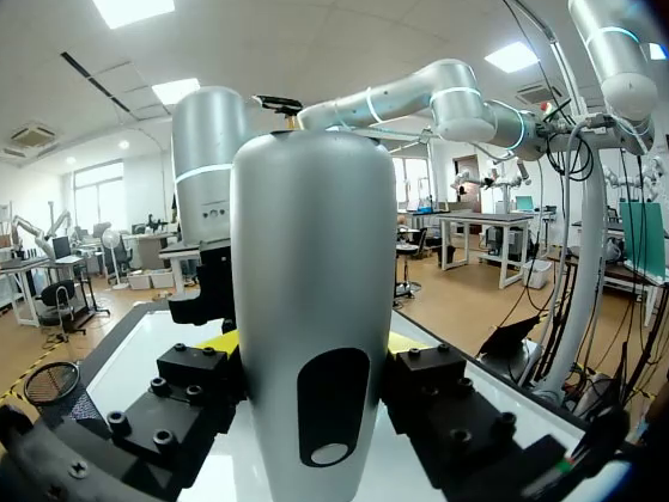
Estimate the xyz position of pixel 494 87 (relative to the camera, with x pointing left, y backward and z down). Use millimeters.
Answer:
(-2505, -2650, -2404)

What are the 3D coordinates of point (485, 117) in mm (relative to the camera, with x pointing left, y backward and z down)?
(-330, -415, -278)

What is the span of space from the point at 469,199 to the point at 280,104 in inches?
224.16

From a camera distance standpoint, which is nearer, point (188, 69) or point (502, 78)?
point (188, 69)

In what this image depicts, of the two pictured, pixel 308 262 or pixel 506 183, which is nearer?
pixel 308 262

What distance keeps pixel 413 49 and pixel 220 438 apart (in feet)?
10.418

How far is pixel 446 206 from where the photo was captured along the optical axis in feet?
14.534

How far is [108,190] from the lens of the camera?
381.4cm

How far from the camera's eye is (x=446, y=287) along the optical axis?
266.0 centimetres

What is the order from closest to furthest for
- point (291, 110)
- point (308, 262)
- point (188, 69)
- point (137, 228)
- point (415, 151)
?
point (308, 262), point (291, 110), point (188, 69), point (137, 228), point (415, 151)

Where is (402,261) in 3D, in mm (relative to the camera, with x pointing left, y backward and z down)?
(-1012, -3660, 154)

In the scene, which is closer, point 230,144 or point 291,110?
point 230,144

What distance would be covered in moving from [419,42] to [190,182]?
9.390ft

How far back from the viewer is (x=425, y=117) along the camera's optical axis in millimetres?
4279

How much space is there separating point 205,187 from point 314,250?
0.716ft

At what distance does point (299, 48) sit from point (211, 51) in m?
0.918

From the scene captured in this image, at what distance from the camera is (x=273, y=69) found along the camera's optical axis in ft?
7.715

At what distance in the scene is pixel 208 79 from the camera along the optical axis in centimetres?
221.9

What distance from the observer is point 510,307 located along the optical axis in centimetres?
190.6

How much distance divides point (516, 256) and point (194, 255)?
3.670 m

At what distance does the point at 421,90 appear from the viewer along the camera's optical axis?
46.7 cm

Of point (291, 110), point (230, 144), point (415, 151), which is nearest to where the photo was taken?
point (230, 144)

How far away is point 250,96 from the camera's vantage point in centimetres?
293.6
